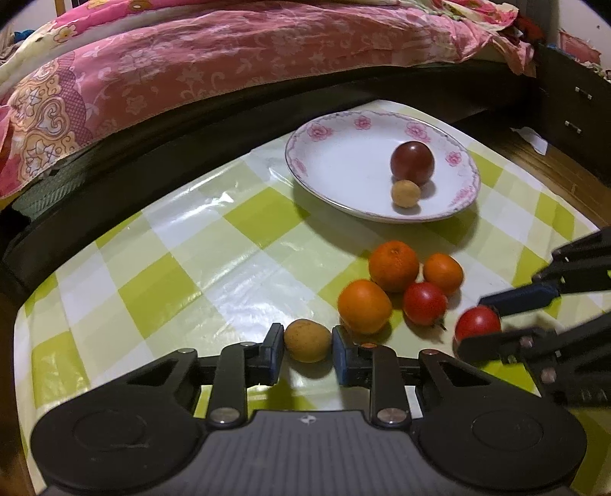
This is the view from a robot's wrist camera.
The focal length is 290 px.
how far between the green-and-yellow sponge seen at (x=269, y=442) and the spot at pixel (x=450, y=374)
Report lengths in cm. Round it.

not in frame

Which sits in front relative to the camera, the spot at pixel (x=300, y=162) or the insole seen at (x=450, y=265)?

not visible

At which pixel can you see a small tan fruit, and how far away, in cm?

(x=308, y=340), 14 centimetres

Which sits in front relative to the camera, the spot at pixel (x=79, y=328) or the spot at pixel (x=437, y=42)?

the spot at pixel (x=79, y=328)

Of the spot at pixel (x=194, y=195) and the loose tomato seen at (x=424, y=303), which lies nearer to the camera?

the loose tomato seen at (x=424, y=303)

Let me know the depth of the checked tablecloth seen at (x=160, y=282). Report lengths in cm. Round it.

about 20 centimetres

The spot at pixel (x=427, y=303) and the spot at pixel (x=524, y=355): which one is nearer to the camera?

the spot at pixel (x=524, y=355)

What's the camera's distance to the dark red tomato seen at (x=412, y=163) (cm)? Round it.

about 23 centimetres

